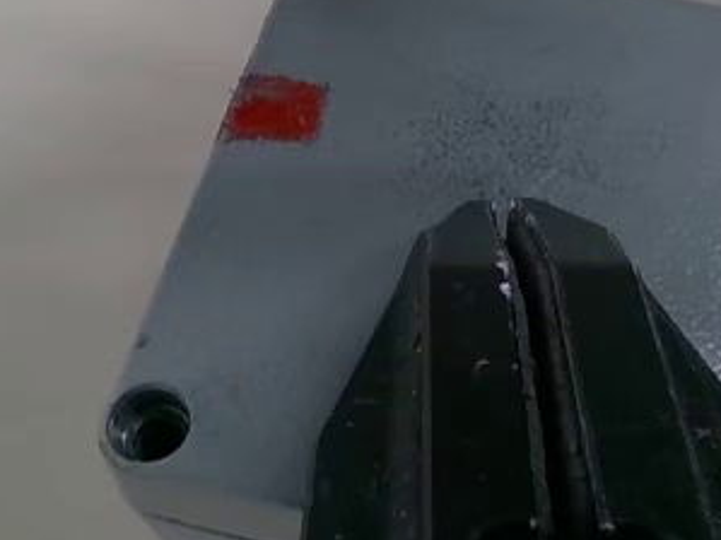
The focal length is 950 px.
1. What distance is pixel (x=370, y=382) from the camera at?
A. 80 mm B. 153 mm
A
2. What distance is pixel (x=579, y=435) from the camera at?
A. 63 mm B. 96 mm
A
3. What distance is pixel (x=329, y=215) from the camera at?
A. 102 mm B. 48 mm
A
